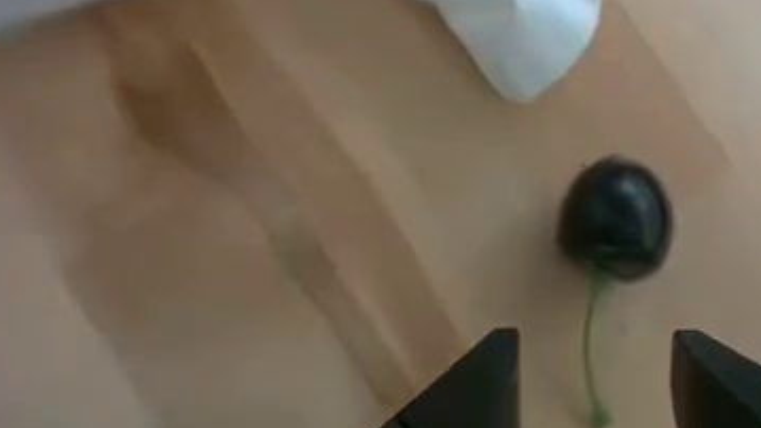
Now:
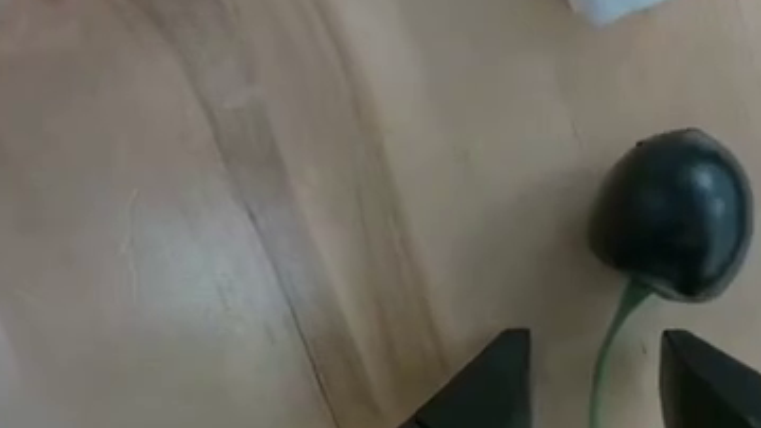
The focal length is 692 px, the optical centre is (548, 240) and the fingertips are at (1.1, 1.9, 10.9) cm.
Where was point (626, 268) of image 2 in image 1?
[589, 256]
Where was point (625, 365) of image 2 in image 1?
[606, 340]
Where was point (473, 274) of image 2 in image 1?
[479, 292]
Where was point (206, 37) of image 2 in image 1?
[256, 181]
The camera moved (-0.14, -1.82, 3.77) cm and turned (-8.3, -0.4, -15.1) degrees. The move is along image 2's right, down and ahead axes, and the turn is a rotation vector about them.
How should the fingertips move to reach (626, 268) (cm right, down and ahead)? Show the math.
Same point in image 1: (589, 256)
Lens distortion: small
Without the rotation = (589, 256) rotated by (8.3, 0.4, 15.1) degrees = (602, 167)
Shift in y = 167 - 268 = -101 px
Pixels from centre = 167 - 240 = -73 px
Depth = (focal length * move down - pixels from centre * move ahead) / shift = (692 * (-1.82) - (-73) * 3.77) / (-101) = (-1259.44 - (-275.21)) / (-101) = -984.23 / (-101) = 9.7 cm
Right of the camera = (x - centre x) * depth / focal length = (626 - 548) * 9.7 / 692 = 1.1 cm
Down from the camera = (y - centre y) * depth / focal length = (268 - 240) * 9.7 / 692 = 0.4 cm
From the fingertips = (right, down, depth) - fingertips = (1.1, 0.4, 9.7) - (1.1, 1.9, 10.9) = (0.0, -1.5, -1.2) cm
Is that point where the fingertips would close? maybe
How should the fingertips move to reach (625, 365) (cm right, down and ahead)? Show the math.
Same point in image 1: (606, 340)
Lens distortion: small
Without the rotation = (606, 340) rotated by (8.3, 0.4, 15.1) degrees = (595, 252)
Shift in y = 252 - 365 = -113 px
Pixels from centre = 252 - 240 = 12 px
Depth = (focal length * move down - pixels from centre * move ahead) / shift = (692 * (-1.82) - 12 * 3.77) / (-113) = (-1259.44 - 45.24) / (-113) = -1304.68 / (-113) = 11.5 cm
Right of the camera = (x - centre x) * depth / focal length = (625 - 548) * 11.5 / 692 = 1.3 cm
Down from the camera = (y - centre y) * depth / focal length = (365 - 240) * 11.5 / 692 = 2.1 cm
From the fingertips = (right, down, depth) - fingertips = (1.3, 2.1, 11.5) - (1.1, 1.9, 10.9) = (0.2, 0.2, 0.6) cm
Is that point where the fingertips would close? maybe
